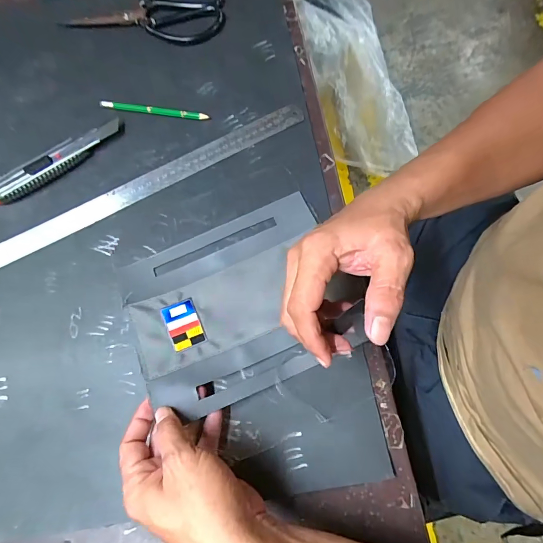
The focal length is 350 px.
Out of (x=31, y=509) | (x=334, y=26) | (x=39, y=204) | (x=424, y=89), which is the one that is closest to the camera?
(x=31, y=509)

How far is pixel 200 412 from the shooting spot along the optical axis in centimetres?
31.6

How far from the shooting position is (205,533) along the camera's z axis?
22.8cm

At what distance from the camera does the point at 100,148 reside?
423 millimetres

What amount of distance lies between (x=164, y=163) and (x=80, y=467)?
0.326 meters

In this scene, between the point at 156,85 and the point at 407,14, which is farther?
the point at 407,14

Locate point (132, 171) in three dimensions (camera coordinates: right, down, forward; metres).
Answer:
(-0.164, -0.118, 0.419)

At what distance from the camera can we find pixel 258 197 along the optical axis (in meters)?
0.402

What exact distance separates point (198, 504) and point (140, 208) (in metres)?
0.301

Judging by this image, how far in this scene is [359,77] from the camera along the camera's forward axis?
4.091ft

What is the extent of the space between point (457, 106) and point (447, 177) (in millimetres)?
1347

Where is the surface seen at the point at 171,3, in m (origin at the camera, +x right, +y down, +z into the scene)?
(-0.141, -0.376, 0.498)

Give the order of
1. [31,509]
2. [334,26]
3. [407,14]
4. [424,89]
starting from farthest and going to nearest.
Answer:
[407,14] → [424,89] → [334,26] → [31,509]

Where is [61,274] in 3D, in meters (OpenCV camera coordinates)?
(-0.229, 0.004, 0.387)

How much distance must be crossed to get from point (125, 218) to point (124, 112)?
0.469 ft

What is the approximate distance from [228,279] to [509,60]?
1.708 m

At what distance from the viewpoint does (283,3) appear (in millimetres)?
480

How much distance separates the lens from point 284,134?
42.2 centimetres

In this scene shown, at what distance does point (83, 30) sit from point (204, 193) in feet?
1.049

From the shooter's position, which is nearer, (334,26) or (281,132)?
(281,132)

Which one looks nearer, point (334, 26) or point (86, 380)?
point (86, 380)

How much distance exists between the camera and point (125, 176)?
0.418 m

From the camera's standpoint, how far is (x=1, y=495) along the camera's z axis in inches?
12.69
